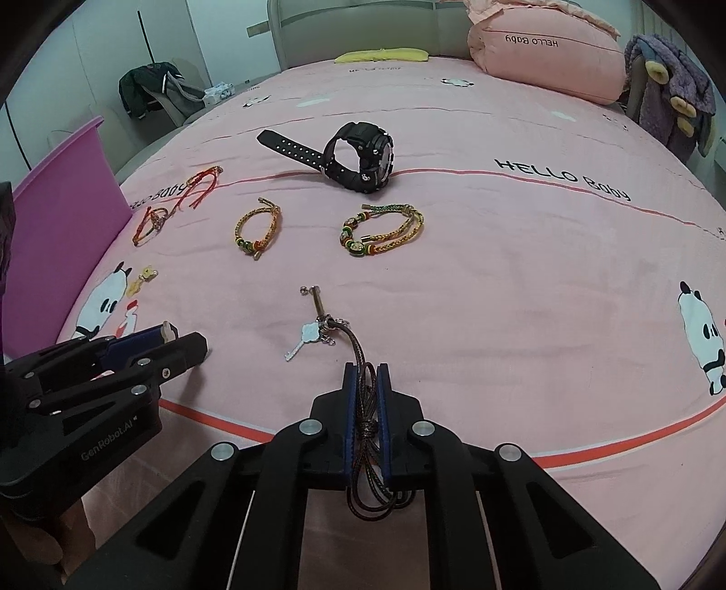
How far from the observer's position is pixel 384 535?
0.086m

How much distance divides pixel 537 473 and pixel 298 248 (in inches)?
7.31

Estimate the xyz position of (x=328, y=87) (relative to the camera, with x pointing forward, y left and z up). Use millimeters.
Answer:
(592, 103, 621)

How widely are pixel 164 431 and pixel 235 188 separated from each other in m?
0.256

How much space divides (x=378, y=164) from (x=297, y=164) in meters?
0.123

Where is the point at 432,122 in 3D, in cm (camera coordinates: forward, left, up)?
(32.9, -9.6, 27.1)

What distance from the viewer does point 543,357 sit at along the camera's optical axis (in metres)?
0.122

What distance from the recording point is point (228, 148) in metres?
0.371

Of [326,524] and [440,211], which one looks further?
[440,211]

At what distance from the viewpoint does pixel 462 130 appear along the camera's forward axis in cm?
30.5

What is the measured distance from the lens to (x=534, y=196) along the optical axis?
20.4cm

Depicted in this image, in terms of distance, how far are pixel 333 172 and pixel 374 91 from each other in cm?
45.1

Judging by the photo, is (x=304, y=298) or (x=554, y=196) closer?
(x=304, y=298)

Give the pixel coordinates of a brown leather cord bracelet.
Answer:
(363, 359)

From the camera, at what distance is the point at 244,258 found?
0.627 feet

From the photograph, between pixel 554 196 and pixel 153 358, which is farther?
pixel 554 196

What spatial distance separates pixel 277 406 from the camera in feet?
0.411

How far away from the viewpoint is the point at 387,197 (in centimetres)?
21.9
